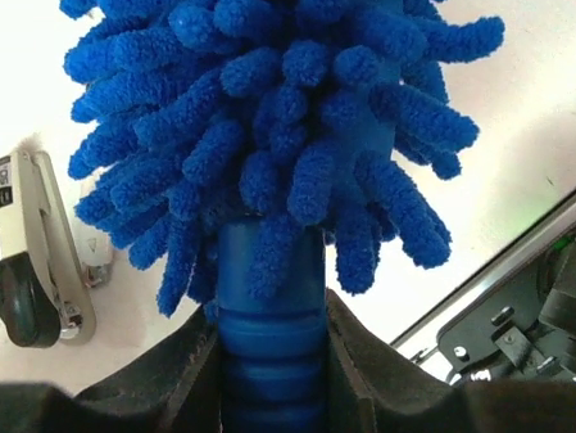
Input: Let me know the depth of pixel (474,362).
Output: 32.1 cm
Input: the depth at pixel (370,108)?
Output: 10.7 cm
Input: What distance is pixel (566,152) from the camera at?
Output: 32.3 cm
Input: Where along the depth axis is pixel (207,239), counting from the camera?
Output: 12.0 cm
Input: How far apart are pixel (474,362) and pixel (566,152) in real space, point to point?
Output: 14.6 cm
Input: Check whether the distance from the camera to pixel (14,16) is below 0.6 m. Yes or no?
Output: yes
